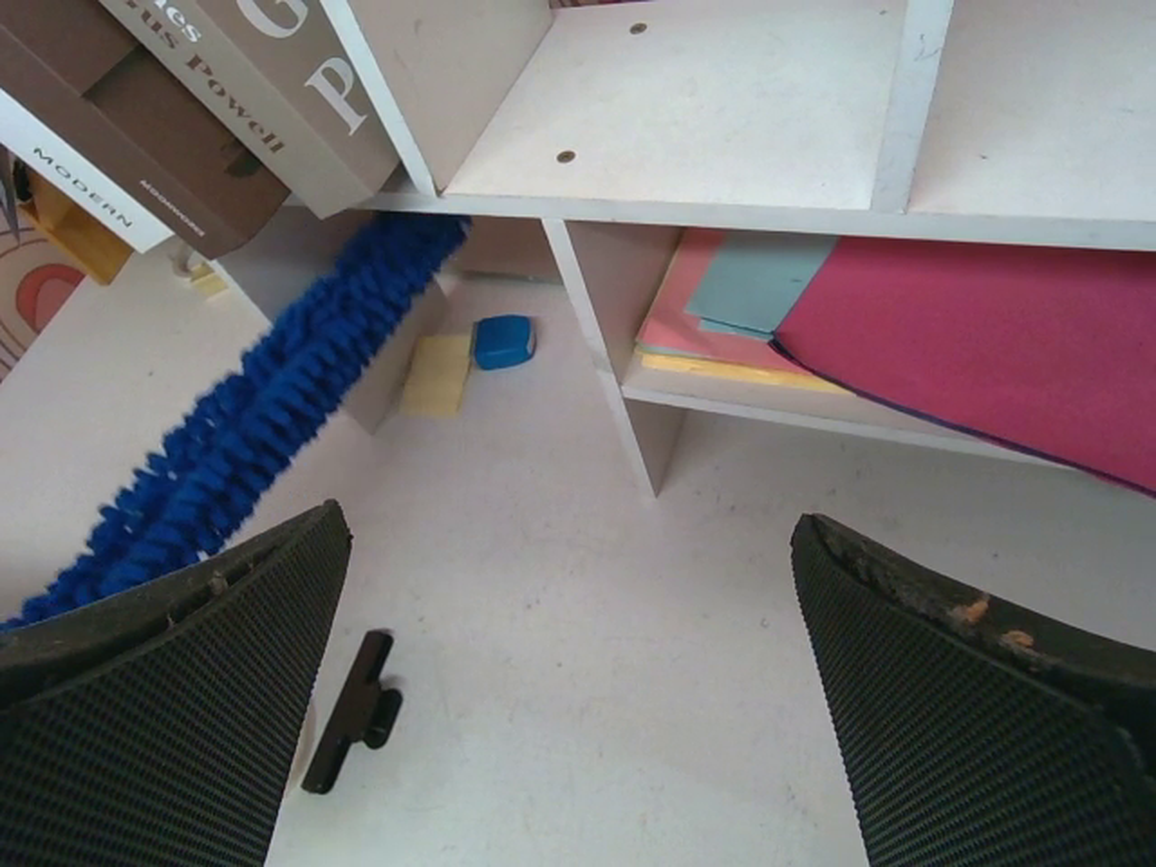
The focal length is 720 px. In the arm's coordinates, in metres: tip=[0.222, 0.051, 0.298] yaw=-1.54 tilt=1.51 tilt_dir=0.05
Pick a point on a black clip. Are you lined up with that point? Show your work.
Black clip: pixel (367, 708)
Going straight down, the gripper lands at: (710, 789)
Error right in the image: about -0.206 m
Error up in the image: about 0.050 m
Image right, in the arm's axes = (cos(yaw), sin(yaw)) = (cos(-1.54), sin(-1.54)) = (0.031, -1.000)
Image up, in the arm's axes = (-sin(yaw), cos(yaw)) = (1.000, 0.031)
Move = error right * image right + error up * image up = -0.206 * (0.031, -1.000) + 0.050 * (1.000, 0.031) = (0.044, 0.208) m
Goal = tip + move = (0.222, 0.051) + (0.044, 0.208) = (0.266, 0.259) m
Distance to move = sqrt(0.044^2 + 0.208^2) = 0.213 m
Lined up (within 0.02 m)? 0.213 >= 0.02, so no
